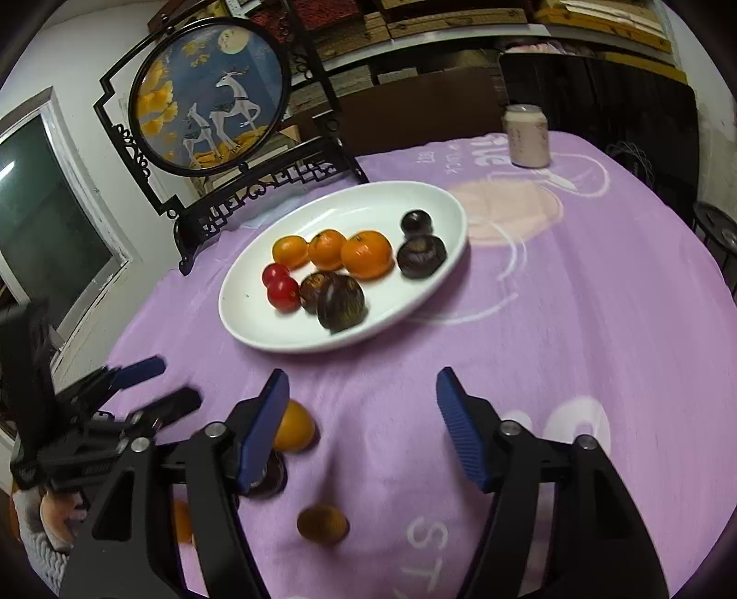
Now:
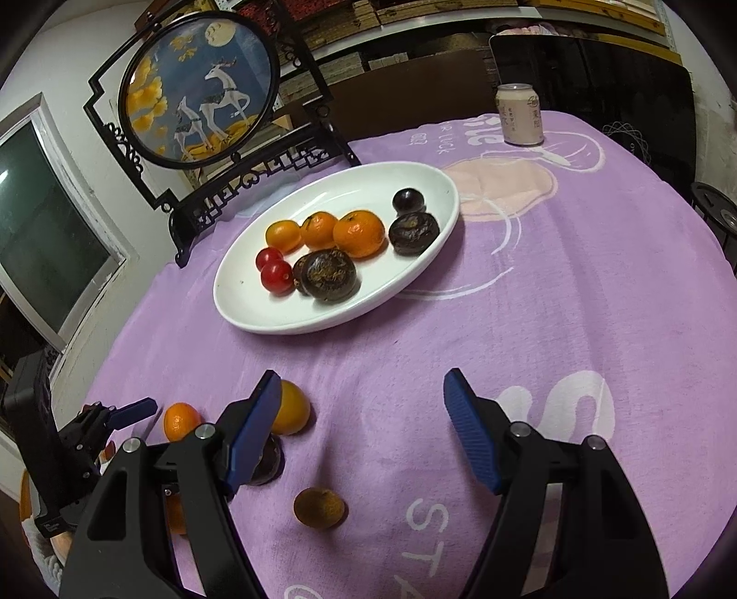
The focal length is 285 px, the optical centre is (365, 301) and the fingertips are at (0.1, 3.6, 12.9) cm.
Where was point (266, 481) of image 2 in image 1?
[269, 495]
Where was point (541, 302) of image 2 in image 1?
[544, 329]
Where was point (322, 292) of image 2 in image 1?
[329, 314]
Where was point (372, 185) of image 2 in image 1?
[380, 205]
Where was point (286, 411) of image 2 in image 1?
[289, 427]
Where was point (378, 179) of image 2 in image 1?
[386, 199]
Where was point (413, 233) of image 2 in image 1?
[421, 257]
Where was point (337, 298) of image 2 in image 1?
[344, 320]
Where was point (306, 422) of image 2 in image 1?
[310, 441]
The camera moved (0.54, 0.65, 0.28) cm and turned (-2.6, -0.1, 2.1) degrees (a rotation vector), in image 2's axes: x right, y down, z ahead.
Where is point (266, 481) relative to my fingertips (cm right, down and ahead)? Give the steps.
Match in image 1: (269, 495)
Lens distortion: significant, but it mostly cancels in the depth
Without the rotation = (269, 495) rotated by (2.6, 0.1, -2.1) degrees = (279, 480)
Disparity in x = 279 - 266 = 13 px
Pixels from centre = 279 - 365 = -86 px
Depth = (focal length * move right - pixels from centre * move ahead) / disparity = (285 * 0.54 - (-86) * 0.28) / 13 = (153.9 - (-24.08)) / 13 = 177.98 / 13 = 13.7 cm
Right of the camera ~ -5.9 cm
Down from the camera ~ 10.7 cm
Offset = (right, down, depth) - fingertips = (-5.9, 10.7, 13.7) - (0.1, 3.6, 12.9) = (-6.0, 7.1, 0.8) cm
Between the fingers? no
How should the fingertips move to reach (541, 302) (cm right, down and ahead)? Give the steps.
Match in image 1: (544, 329)
Lens distortion: too large to triangulate
Depth by eye ~ 16.0 cm
Right of the camera ~ 11.6 cm
Down from the camera ~ 0.1 cm
Offset = (right, down, depth) - fingertips = (11.6, 0.1, 16.0) - (0.1, 3.6, 12.9) = (11.5, -3.5, 3.1) cm
Between the fingers? no
